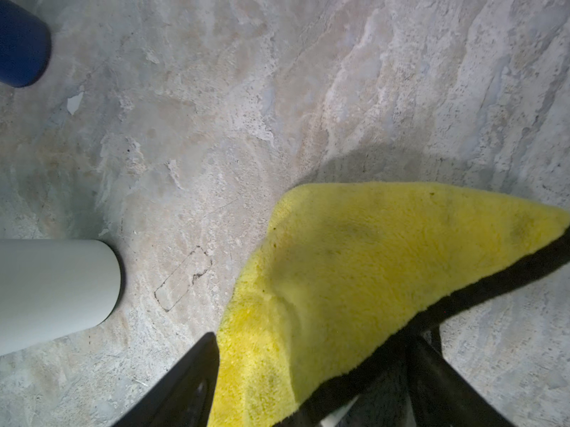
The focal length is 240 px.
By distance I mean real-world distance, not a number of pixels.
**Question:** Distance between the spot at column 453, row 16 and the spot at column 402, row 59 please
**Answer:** 0.038 m

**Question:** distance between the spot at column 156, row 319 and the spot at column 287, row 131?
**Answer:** 0.168 m

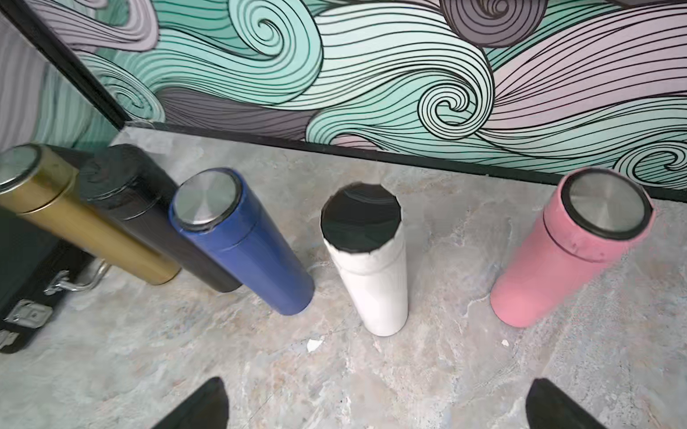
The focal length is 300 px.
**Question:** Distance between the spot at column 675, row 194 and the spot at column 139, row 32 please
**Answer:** 0.923 m

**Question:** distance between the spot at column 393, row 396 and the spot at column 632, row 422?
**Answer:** 0.267 m

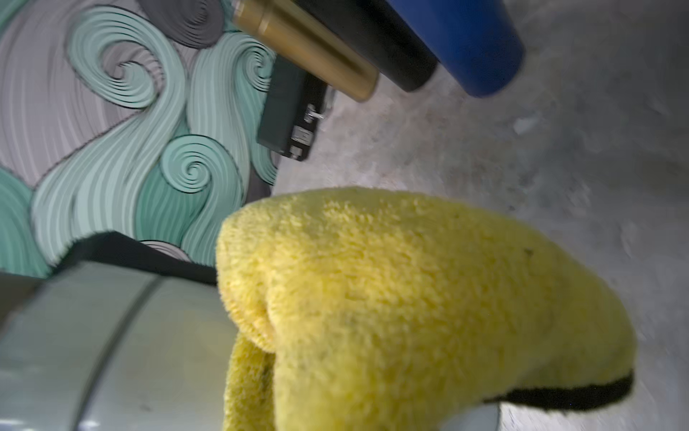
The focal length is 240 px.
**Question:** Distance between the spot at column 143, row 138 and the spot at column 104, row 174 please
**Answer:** 0.103 m

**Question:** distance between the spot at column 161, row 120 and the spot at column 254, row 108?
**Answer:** 0.214 m

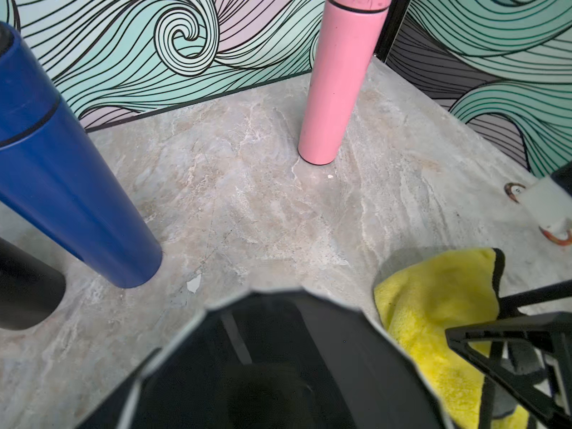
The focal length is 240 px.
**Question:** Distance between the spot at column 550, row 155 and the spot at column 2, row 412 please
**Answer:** 0.824 m

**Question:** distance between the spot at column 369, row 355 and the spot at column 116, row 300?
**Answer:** 0.279 m

